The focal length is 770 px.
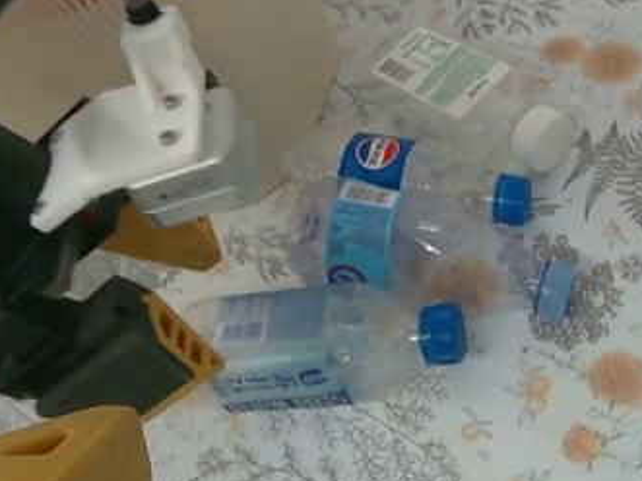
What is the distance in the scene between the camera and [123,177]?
275mm

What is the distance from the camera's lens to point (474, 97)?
0.478 m

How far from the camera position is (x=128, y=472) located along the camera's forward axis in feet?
0.312

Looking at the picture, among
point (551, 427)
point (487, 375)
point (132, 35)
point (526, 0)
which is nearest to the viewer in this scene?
point (132, 35)

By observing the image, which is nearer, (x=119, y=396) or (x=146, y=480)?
(x=146, y=480)

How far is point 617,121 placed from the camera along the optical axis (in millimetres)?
473

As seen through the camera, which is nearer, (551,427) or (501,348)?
(551,427)

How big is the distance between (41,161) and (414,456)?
9.51 inches

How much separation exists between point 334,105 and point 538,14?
173mm

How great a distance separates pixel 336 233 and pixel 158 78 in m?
0.171

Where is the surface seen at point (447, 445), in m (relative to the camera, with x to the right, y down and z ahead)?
(0.067, 0.107, 0.407)

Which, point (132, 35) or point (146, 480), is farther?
point (132, 35)

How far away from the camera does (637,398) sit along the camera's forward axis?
0.377 m

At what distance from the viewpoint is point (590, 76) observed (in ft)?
1.650

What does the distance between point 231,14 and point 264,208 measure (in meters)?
0.146

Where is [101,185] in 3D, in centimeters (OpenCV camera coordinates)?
(-7.5, -2.0, 27.6)

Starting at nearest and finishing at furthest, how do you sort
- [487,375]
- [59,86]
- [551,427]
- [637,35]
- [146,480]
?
[146,480] < [551,427] < [487,375] < [59,86] < [637,35]

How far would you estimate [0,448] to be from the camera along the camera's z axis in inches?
3.39

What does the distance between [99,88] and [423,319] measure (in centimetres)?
23.1

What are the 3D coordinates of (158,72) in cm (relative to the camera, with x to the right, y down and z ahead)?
(-5.7, -6.0, 27.6)

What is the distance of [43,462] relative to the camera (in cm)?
8.2

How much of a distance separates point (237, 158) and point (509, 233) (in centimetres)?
23.1

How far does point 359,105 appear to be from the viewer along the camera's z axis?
0.581m
